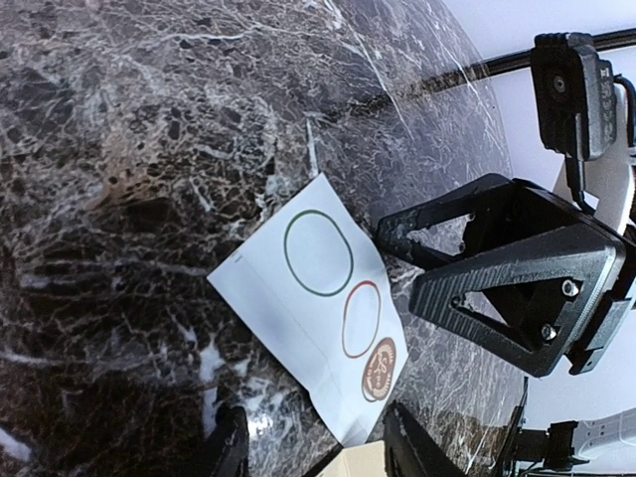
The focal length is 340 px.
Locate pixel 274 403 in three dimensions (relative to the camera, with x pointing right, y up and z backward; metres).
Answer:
(-0.012, -0.056, -0.107)

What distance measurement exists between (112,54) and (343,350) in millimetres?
127

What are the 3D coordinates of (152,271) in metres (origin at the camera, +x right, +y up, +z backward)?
(-0.041, -0.008, -0.082)

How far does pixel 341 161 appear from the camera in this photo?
0.485 feet

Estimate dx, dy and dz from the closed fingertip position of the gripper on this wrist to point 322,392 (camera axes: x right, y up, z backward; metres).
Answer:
(0.002, -0.002, -0.025)

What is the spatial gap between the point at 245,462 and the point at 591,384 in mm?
843

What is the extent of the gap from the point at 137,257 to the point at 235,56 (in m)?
0.077

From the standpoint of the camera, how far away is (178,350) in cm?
8.4

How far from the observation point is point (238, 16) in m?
0.109

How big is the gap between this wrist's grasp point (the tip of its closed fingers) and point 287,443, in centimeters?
2.7

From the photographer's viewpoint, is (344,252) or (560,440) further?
(560,440)

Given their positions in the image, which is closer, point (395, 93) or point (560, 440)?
point (395, 93)

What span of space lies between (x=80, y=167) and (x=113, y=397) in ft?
0.188

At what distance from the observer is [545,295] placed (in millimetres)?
114

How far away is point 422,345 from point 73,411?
18.5 cm

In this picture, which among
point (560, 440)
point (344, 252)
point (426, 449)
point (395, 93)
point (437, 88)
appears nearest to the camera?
point (426, 449)

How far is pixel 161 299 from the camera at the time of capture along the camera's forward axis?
0.272 feet

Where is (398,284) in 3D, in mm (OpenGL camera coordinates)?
(48, -24, -177)

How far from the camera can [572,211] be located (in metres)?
0.127

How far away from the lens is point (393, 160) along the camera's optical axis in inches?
7.28

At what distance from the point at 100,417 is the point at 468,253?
181mm

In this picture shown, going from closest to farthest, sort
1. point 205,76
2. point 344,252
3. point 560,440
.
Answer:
point 205,76 → point 344,252 → point 560,440

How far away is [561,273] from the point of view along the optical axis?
3.91 inches

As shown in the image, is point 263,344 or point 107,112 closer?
point 107,112

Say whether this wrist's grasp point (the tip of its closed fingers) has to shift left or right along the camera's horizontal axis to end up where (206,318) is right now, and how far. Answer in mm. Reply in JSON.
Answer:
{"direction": "left", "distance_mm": 32}

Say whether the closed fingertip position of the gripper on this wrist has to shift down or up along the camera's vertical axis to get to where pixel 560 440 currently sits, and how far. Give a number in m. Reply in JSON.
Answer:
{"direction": "down", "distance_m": 0.279}

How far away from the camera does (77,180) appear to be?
68 millimetres
